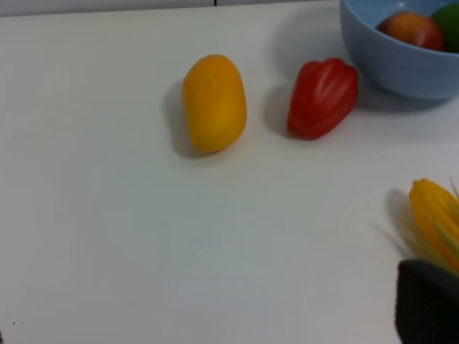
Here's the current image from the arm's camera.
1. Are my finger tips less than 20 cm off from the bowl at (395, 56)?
no
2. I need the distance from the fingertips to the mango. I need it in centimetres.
28.6 cm
